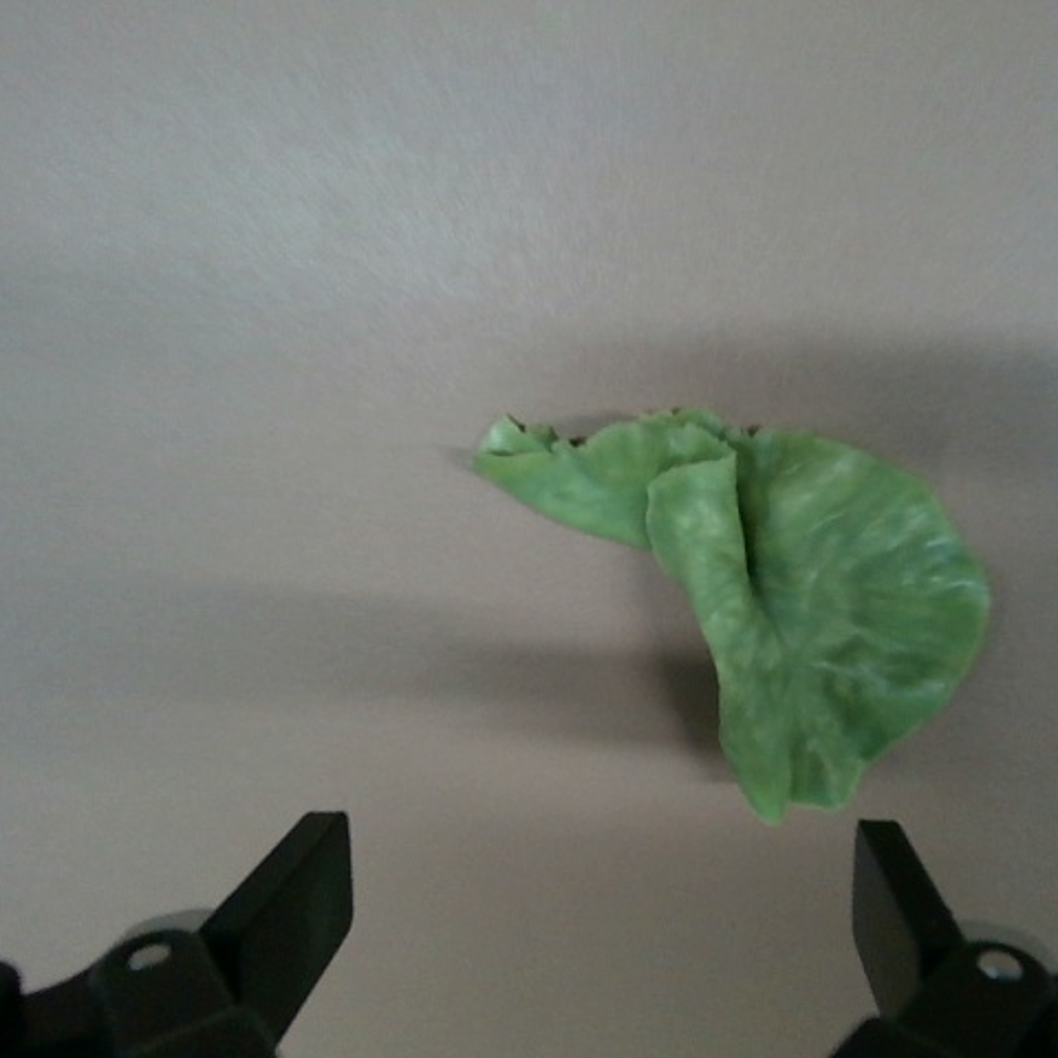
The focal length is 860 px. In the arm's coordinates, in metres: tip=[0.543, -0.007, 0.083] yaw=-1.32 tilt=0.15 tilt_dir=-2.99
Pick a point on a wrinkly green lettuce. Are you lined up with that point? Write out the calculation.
Wrinkly green lettuce: pixel (794, 598)
Going straight down, the gripper lands at: (626, 677)
Gap right in the picture ≈ 0.047 m
Gap up in the picture ≈ 0.026 m
Picture right, in the arm's axes = (cos(yaw), sin(yaw)) = (cos(-1.32), sin(-1.32)) = (0.248, -0.969)
Picture up, in the arm's axes = (-sin(yaw), cos(yaw)) = (0.969, 0.248)
Move = gap right × picture right + gap up × picture up = 0.047 × (0.248, -0.969) + 0.026 × (0.969, 0.248) = (0.037, -0.039) m
Target = tip + move = (0.543, -0.007) + (0.037, -0.039) = (0.580, -0.046) m
Distance to move = √(0.037² + (-0.039)²) = 0.054 m
Lined up (within 0.02 m)? 0.054 ≥ 0.02, so no
